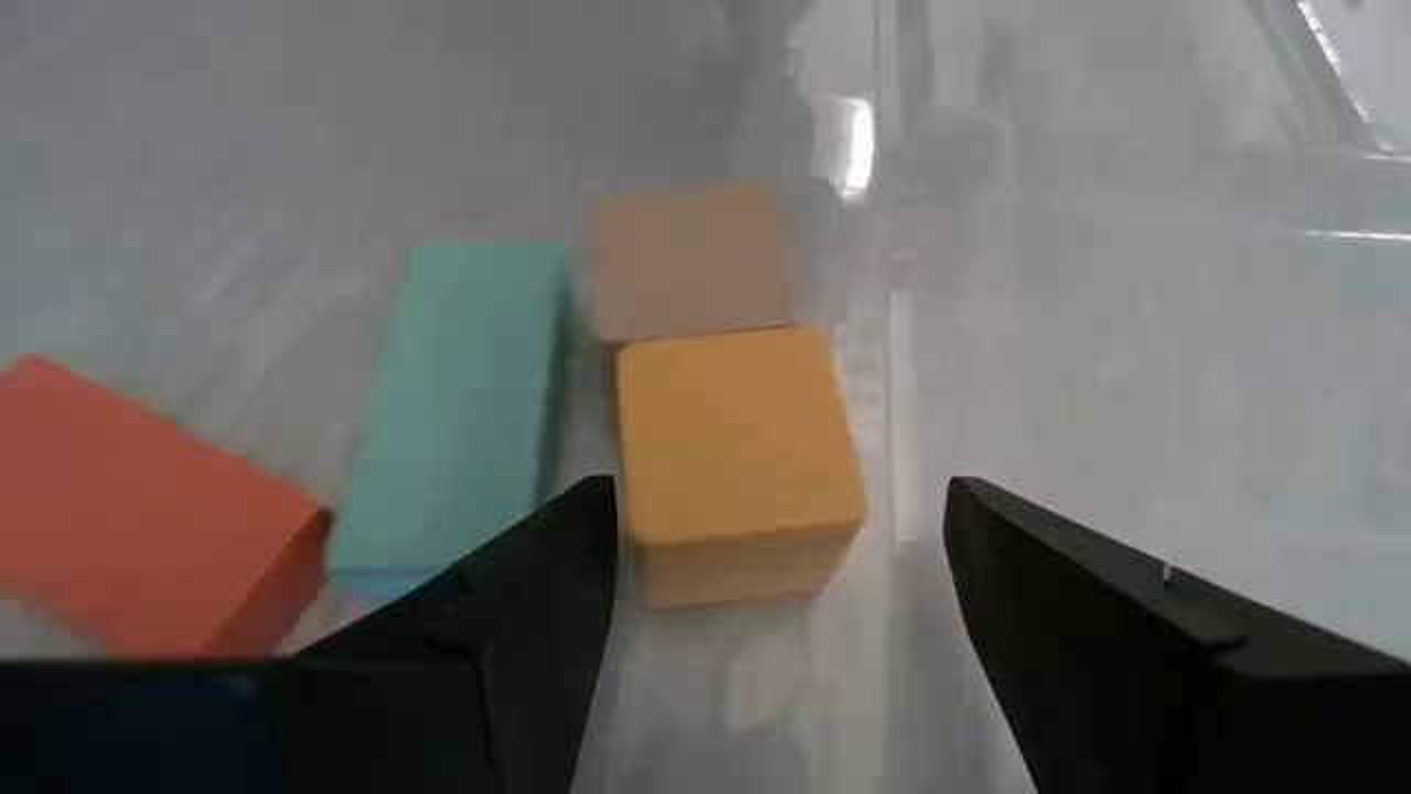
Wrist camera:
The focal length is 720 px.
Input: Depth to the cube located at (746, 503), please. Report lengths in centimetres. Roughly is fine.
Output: ~9 centimetres
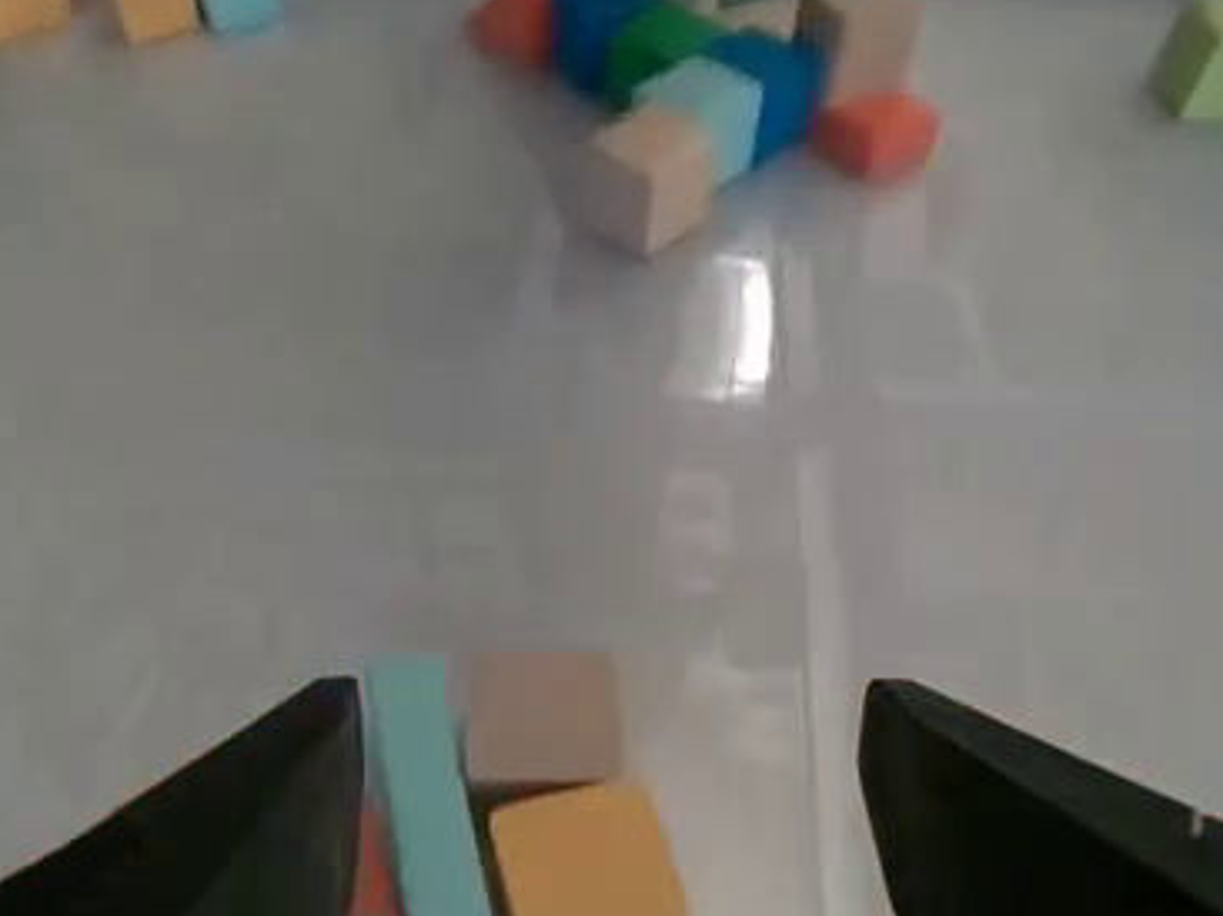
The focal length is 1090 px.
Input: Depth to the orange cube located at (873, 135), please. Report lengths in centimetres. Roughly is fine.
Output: ~35 centimetres
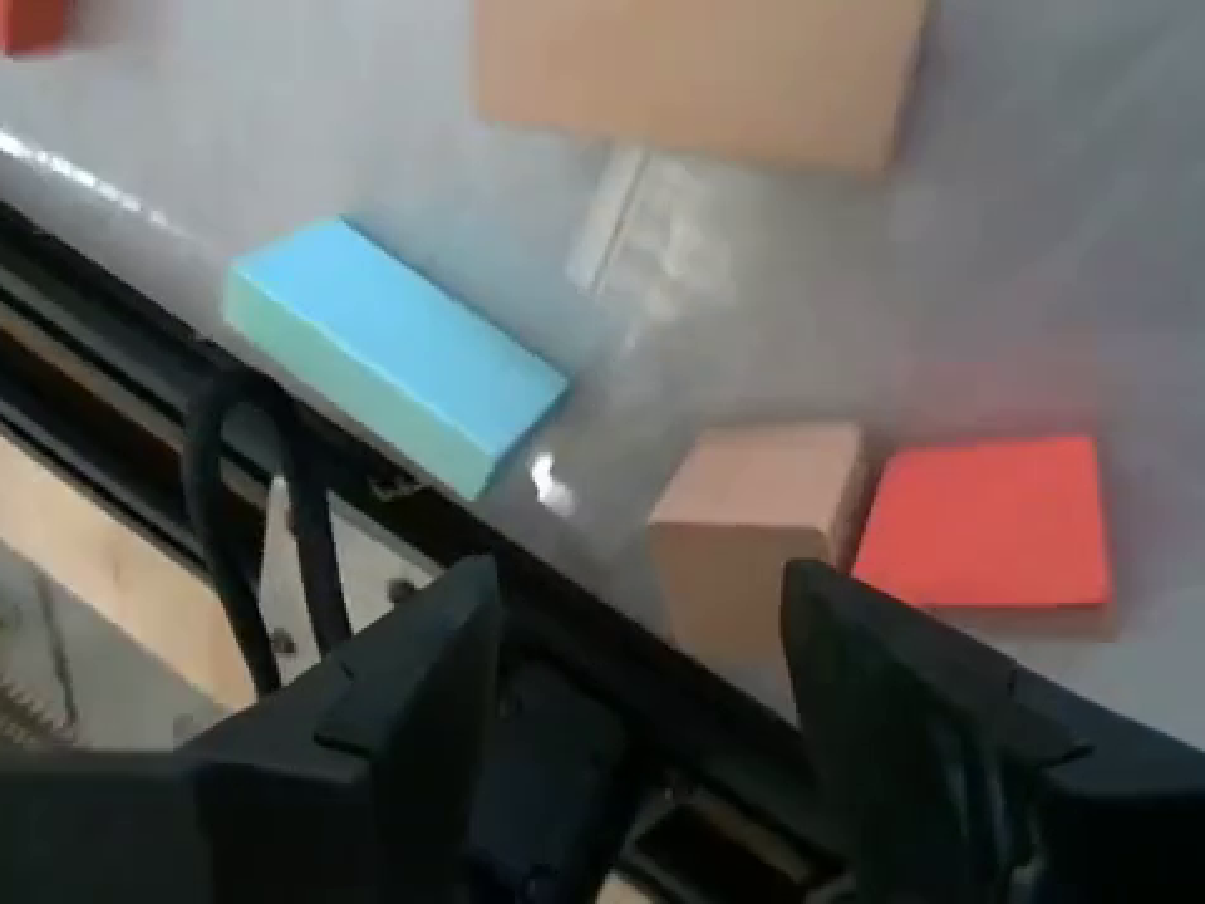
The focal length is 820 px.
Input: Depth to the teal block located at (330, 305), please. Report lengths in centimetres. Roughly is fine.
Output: ~14 centimetres
